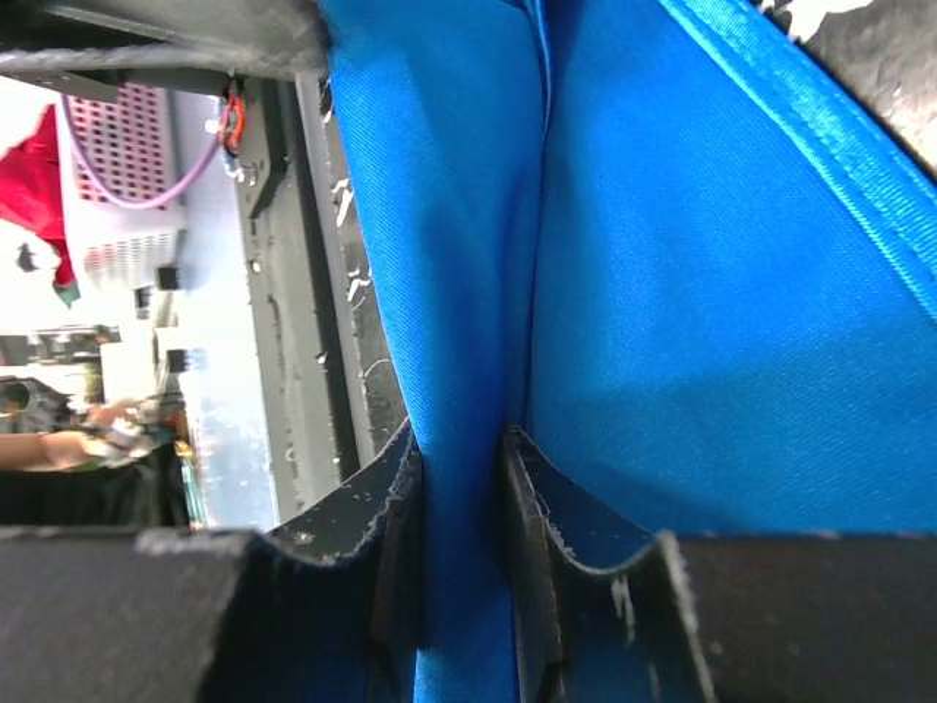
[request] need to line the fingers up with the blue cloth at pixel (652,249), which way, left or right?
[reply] right
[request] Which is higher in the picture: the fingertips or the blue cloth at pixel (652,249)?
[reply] the blue cloth at pixel (652,249)
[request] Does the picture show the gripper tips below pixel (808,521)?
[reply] no
